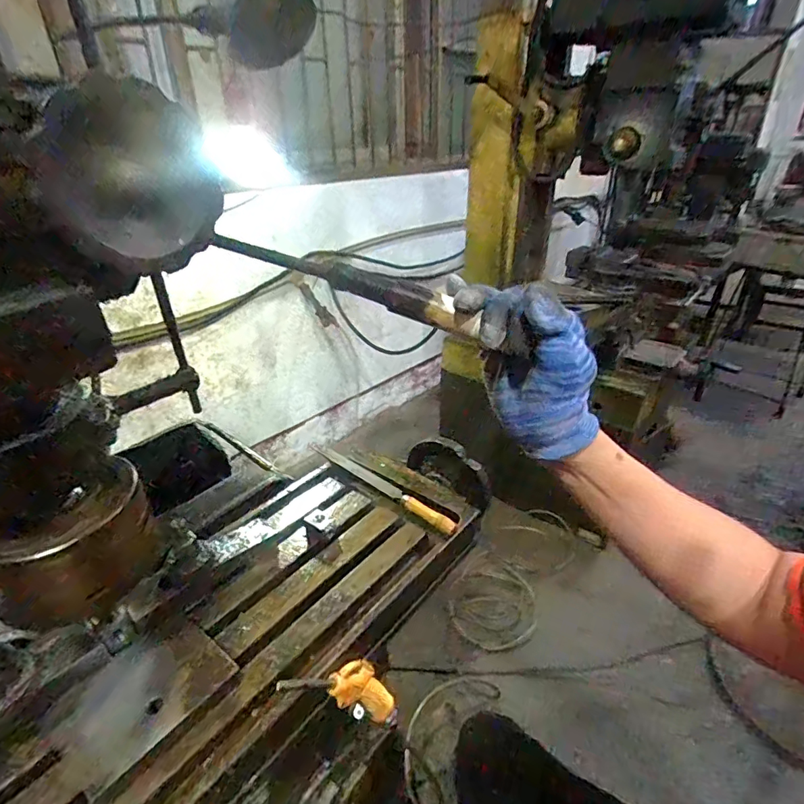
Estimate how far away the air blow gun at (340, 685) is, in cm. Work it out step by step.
Edge pixels: (277, 682), (395, 722)
Physical size ≈ 12.5 cm
Apparent size = √((395 − 277)² + (722 − 682)²) = 125 px
Focal length ≈ 490 px
Distance from the camera = focal length × physical size ÷ apparent size = 490 × 12.5 ÷ 125 = 49.0 cm
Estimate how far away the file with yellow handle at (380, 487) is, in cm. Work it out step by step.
Edge pixels: (317, 445), (453, 534)
Physical size ≈ 22.6 cm
Apparent size = √((453 − 317)² + (534 − 445)²) = 163 px
Distance from the camera = focal length × physical size ÷ apparent size = 490 × 22.6 ÷ 163 = 67.9 cm
